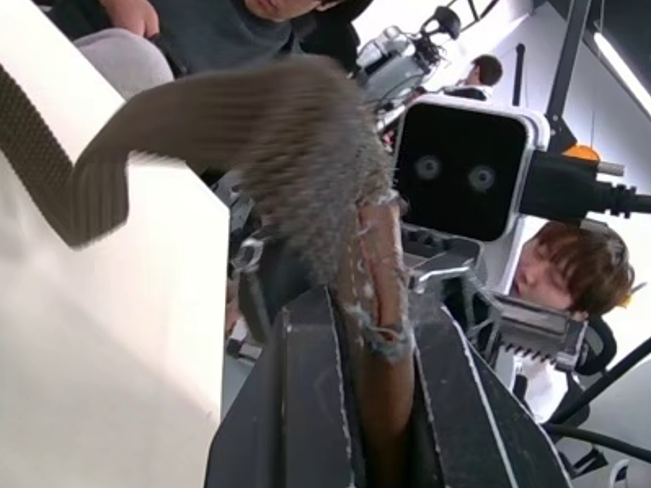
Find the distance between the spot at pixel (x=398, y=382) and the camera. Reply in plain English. Seen from the camera, the spot at pixel (x=398, y=382) lies at a depth of 6.5 cm.
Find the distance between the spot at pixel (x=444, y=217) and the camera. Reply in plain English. Seen from the camera, the spot at pixel (x=444, y=217) lies at a depth of 21.4 cm.
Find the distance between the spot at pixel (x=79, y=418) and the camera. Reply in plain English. Seen from the camera, the spot at pixel (x=79, y=418) lies at a depth of 28.8 cm.
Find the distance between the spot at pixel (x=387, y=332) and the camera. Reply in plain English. Seen from the camera, the spot at pixel (x=387, y=332) lies at a depth of 6.5 cm.
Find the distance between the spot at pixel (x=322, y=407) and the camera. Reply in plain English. Seen from the camera, the spot at pixel (x=322, y=407) lies at a depth of 6.4 cm.
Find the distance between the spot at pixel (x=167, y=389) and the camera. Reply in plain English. Seen from the camera, the spot at pixel (x=167, y=389) lies at a depth of 36.1 cm.
